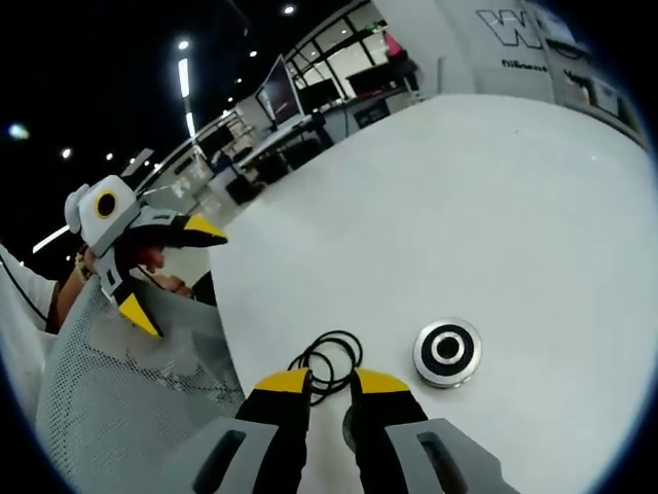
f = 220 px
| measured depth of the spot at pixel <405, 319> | 14.8 cm |
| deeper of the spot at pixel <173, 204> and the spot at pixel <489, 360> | The spot at pixel <173, 204> |
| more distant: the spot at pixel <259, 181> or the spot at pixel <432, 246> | The spot at pixel <259, 181> |
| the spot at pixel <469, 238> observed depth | 16.7 cm |
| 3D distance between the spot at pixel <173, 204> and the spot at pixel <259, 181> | 211.5 cm |
